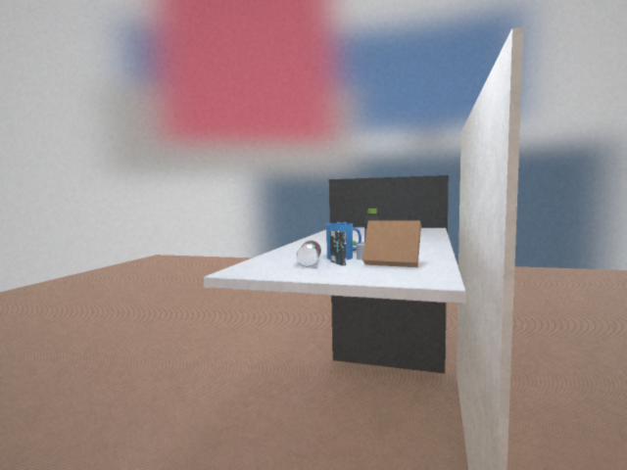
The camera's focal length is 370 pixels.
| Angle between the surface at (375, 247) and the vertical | 33 deg |
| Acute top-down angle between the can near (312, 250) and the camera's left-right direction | 84 deg |
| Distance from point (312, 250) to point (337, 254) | 8.6 centimetres |
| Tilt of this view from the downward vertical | 83 deg |
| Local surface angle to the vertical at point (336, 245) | 0 deg |
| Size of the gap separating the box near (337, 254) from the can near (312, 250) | 3.2 centimetres |
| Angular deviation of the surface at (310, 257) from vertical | 0 deg |
